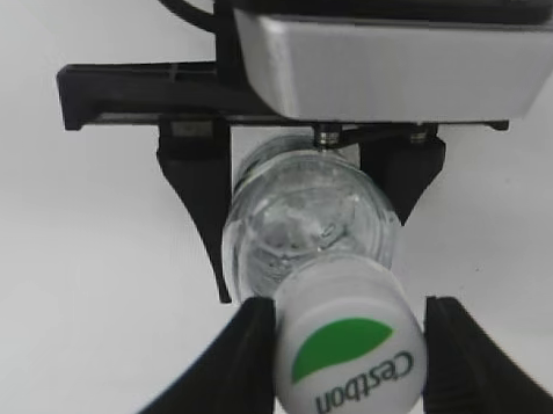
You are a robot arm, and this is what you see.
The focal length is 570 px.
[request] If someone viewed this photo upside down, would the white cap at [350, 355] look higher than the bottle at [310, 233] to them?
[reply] yes
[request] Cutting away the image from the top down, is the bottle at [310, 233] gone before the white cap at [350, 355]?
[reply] yes
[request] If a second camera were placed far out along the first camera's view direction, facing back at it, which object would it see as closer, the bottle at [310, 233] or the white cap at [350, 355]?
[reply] the bottle
